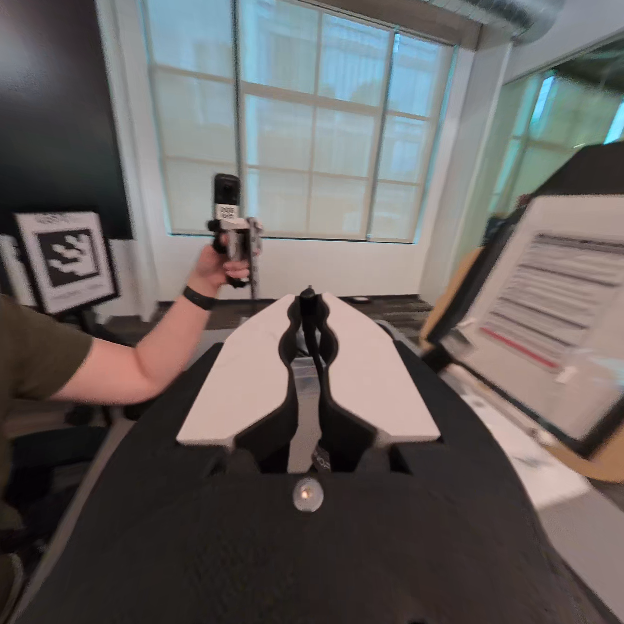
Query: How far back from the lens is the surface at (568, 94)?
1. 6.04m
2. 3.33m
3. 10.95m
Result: 2
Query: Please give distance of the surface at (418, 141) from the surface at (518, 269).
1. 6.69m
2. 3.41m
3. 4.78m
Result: 2
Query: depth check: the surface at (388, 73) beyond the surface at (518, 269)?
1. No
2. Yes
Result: 2
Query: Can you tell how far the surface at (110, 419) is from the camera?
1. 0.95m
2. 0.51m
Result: 1
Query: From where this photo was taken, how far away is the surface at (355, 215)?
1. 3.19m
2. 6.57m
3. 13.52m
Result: 1
